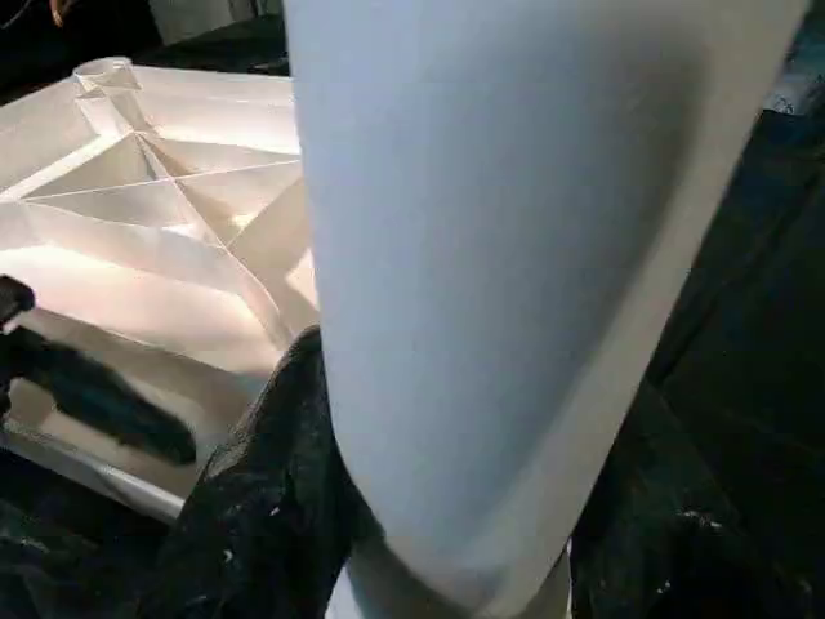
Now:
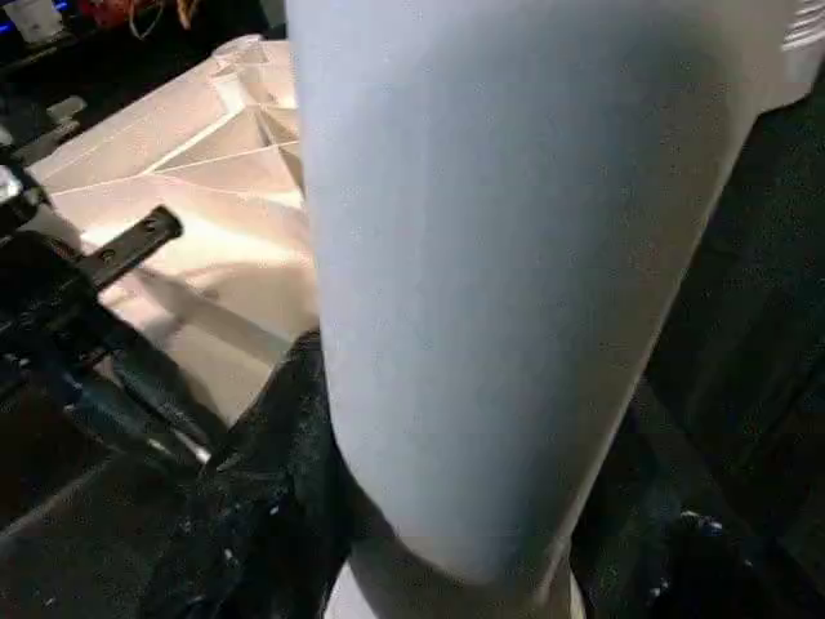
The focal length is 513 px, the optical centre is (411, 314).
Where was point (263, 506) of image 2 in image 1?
on the gripper
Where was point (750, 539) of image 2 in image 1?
on the gripper
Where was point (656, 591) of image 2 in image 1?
on the gripper
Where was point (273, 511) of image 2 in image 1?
on the gripper
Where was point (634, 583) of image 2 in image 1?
on the gripper
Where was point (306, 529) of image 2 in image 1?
on the gripper
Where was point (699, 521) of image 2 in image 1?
on the gripper
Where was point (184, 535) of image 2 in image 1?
on the gripper
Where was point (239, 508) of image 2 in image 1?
on the gripper
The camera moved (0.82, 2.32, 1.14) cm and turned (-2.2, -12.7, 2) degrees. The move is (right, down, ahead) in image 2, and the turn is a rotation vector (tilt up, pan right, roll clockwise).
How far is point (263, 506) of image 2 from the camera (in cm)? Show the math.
In image 1: it moves with the camera, so can't triangulate
Estimated depth ≈ 5.8 cm
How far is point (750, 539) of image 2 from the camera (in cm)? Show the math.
In image 1: it moves with the camera, so can't triangulate
Estimated depth ≈ 5.6 cm
